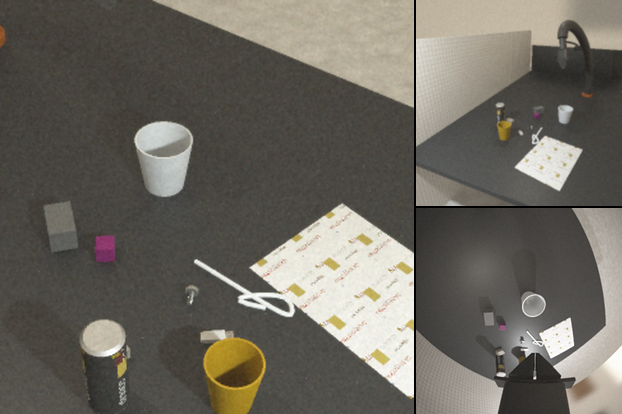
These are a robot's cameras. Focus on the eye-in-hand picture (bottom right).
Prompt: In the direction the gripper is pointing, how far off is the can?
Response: Approx. 22.3 cm.

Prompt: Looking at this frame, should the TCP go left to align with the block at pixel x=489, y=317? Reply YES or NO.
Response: YES.

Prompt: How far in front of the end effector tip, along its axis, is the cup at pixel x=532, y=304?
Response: Approx. 32.4 cm.

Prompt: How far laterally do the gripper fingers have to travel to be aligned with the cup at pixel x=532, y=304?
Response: Left: 1.4 cm.

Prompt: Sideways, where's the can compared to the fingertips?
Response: Left: 19.5 cm.

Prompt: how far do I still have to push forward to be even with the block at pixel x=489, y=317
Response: Approx. 24.7 cm.

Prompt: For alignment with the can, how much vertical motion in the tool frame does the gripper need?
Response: Down: 33.2 cm.

